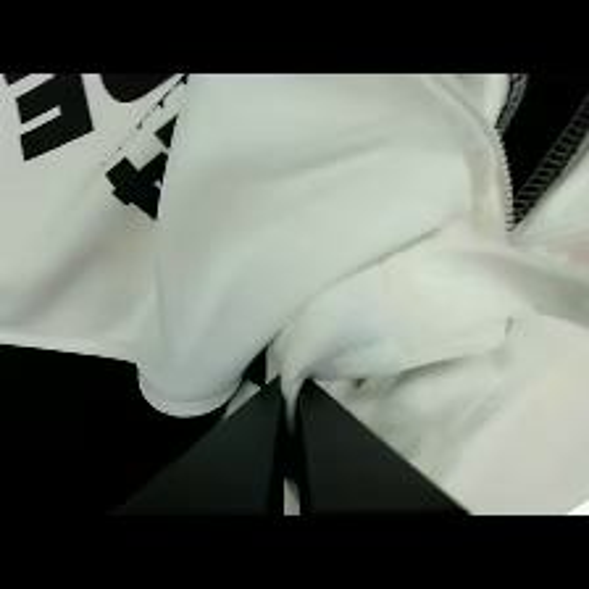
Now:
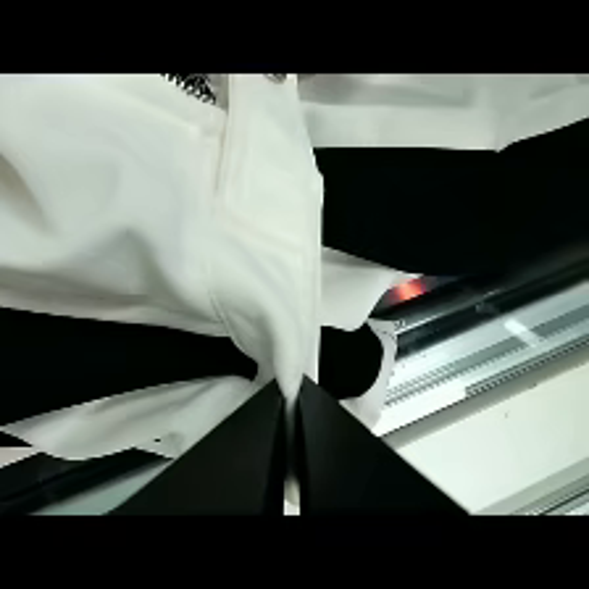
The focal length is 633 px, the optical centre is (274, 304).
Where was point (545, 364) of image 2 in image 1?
out of view
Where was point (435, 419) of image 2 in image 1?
out of view
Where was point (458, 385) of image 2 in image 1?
out of view
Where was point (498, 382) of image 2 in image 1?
out of view
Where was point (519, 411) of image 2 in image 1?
out of view
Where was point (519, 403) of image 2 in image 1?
out of view
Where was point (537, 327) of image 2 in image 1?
out of view
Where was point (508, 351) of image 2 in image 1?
out of view
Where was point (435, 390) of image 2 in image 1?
out of view
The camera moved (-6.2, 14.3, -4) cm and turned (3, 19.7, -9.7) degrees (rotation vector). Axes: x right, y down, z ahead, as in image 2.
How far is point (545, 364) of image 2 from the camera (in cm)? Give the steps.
In image 1: out of view, so can't triangulate
Depth by eye: about 35.4 cm
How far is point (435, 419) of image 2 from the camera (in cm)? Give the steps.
In image 1: out of view, so can't triangulate
Depth by eye: about 34.1 cm
